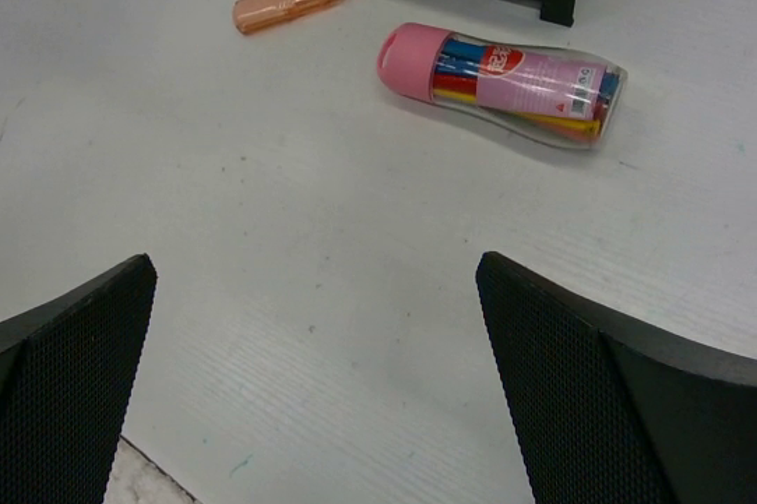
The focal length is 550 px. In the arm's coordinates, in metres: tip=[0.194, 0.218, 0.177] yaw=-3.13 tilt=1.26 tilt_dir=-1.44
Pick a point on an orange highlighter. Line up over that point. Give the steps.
Orange highlighter: pixel (289, 3)
Going straight down, the gripper lands at: (423, 323)
Offset right in the picture ≈ -0.076 m
Offset up in the picture ≈ 0.219 m
Picture right, in the arm's axes = (cos(yaw), sin(yaw)) = (cos(-3.13), sin(-3.13)) = (-1.000, -0.012)
Picture up, in the arm's axes = (-sin(yaw), cos(yaw)) = (0.012, -1.000)
Move = offset right × picture right + offset up × picture up = -0.076 × (-1.000, -0.012) + 0.219 × (0.012, -1.000) = (0.079, -0.218) m
Target = tip + move = (0.194, 0.218) + (0.079, -0.218) = (0.273, 0.000) m
Distance to move = √(0.079² + (-0.218)²) = 0.232 m
Lined up before the move (within 0.02 m)? 0.232 ≥ 0.02, so no
